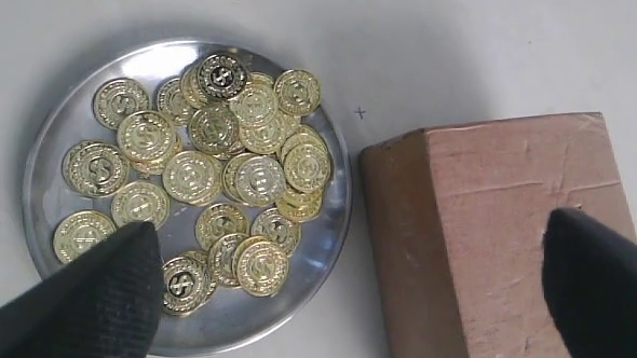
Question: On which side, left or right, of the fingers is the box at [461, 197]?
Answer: right

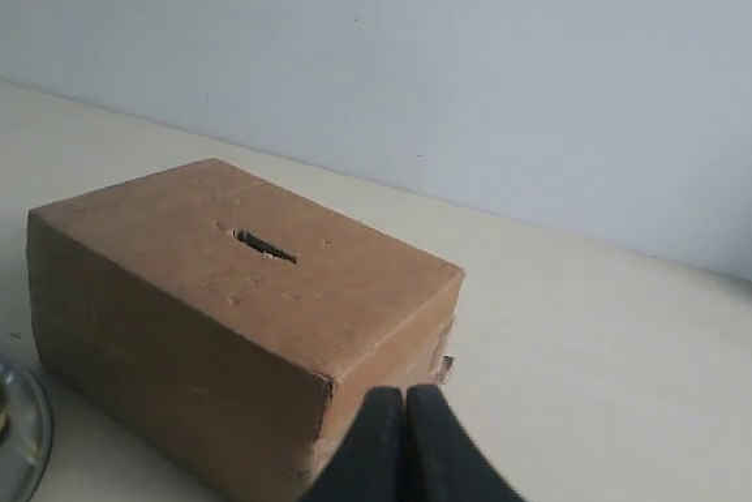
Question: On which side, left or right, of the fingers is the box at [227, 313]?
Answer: left

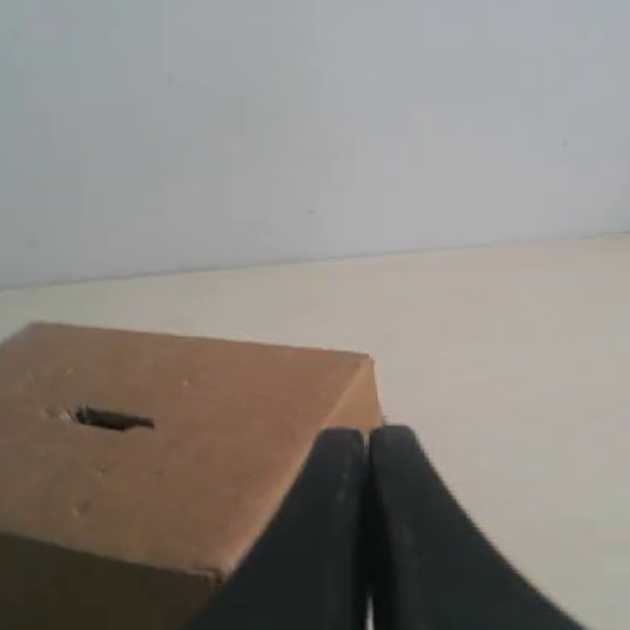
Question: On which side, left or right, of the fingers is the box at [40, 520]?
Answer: left

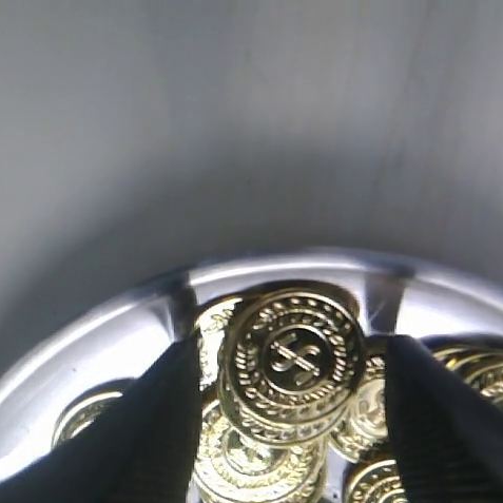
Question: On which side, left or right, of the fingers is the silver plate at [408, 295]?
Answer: right

